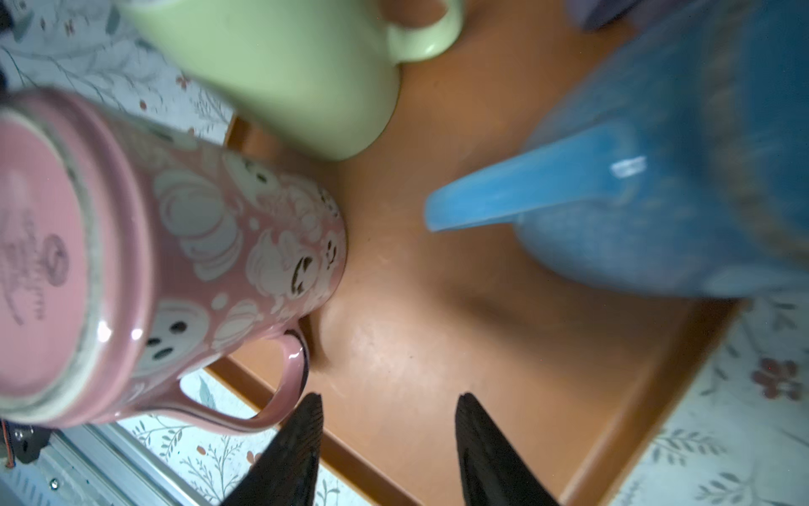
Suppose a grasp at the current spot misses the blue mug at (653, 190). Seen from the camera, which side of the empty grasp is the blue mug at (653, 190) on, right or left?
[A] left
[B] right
B
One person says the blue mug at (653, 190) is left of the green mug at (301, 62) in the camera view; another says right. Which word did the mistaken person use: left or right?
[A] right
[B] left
B
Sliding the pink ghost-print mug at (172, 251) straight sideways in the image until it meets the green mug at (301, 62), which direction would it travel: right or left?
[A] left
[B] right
B
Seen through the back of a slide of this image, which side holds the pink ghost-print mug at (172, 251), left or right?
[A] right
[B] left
A
